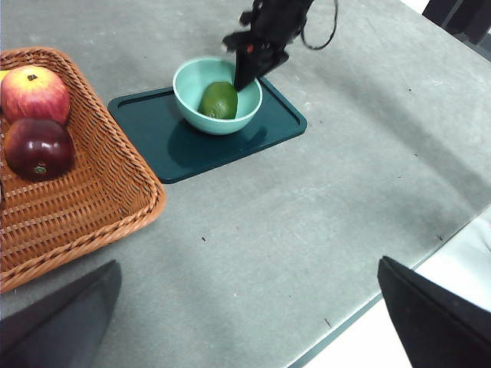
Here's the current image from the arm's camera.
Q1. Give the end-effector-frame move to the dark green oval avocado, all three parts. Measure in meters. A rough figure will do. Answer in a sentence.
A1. Go 0.04 meters to the left, 0.01 meters up and 0.37 meters forward.

